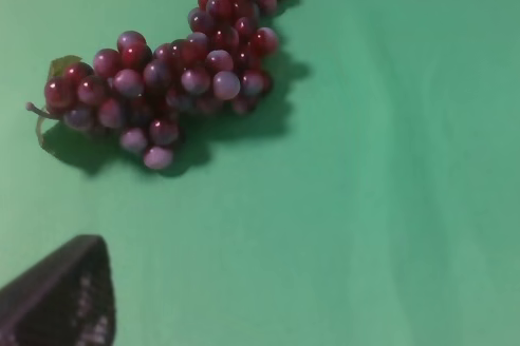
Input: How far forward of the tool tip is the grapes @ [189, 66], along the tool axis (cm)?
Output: Estimated 28.8 cm.
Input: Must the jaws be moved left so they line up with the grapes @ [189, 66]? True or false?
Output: True
